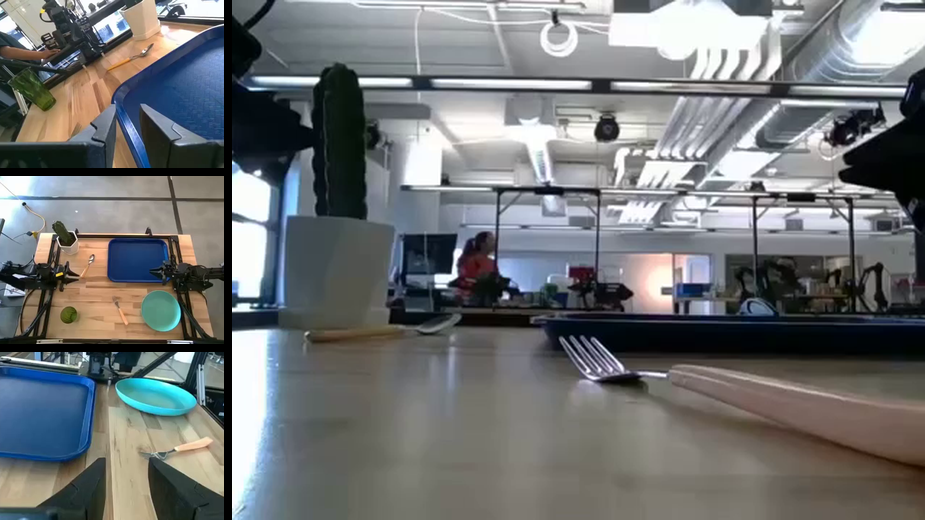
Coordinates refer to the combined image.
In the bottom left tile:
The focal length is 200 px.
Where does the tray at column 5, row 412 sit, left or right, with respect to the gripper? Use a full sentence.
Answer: Relative to the gripper, the tray at column 5, row 412 is on the left.
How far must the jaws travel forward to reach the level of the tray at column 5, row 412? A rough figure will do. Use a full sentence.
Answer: For the fingertips to be even with the tray at column 5, row 412, the arm must advance 35 centimeters.
